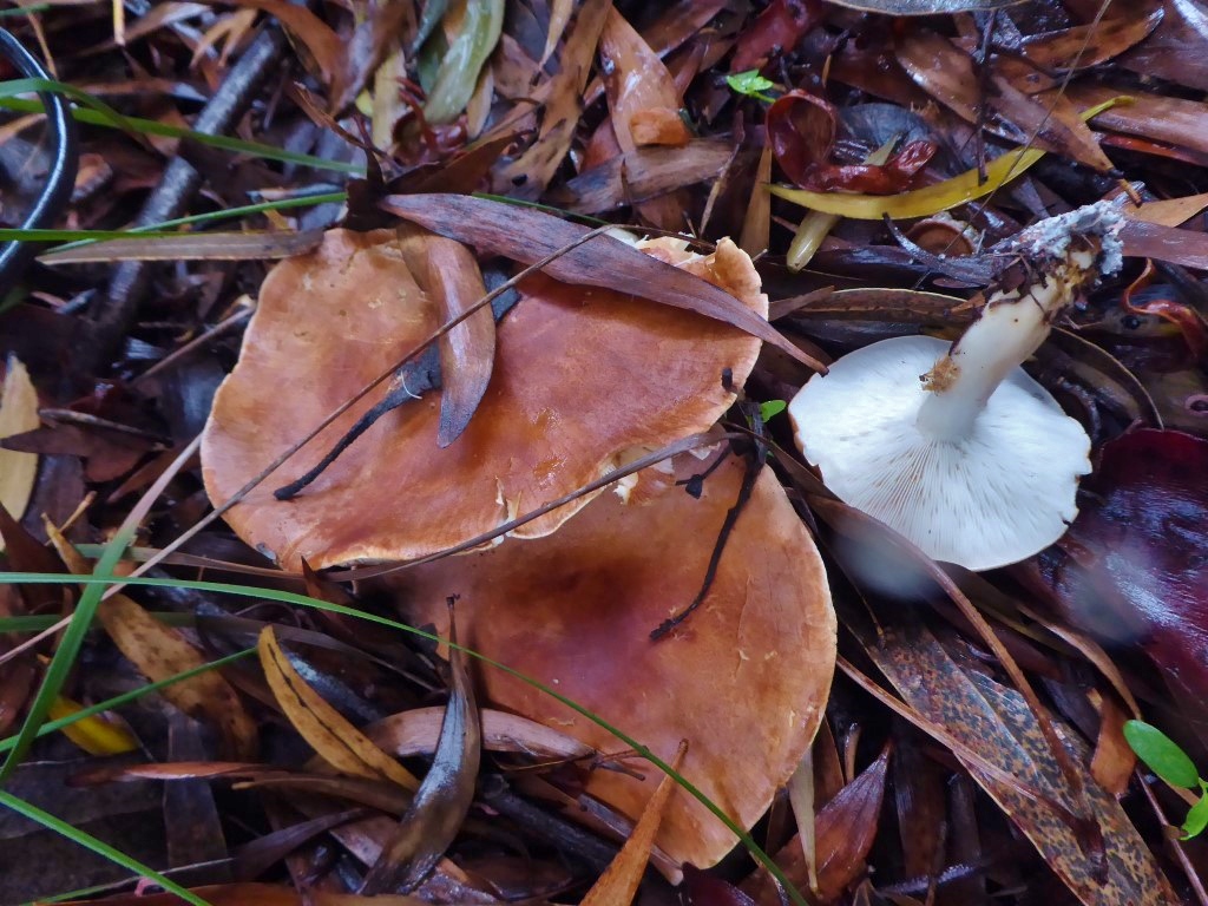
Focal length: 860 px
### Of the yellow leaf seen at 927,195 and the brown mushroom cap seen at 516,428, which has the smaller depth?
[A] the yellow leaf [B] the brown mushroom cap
B

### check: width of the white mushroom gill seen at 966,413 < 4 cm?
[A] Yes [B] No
B

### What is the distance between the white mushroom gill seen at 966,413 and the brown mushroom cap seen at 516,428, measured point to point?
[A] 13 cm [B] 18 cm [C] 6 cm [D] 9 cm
D

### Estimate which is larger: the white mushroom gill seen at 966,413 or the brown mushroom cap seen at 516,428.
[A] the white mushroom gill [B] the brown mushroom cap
B

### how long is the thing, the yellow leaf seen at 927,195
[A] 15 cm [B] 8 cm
B

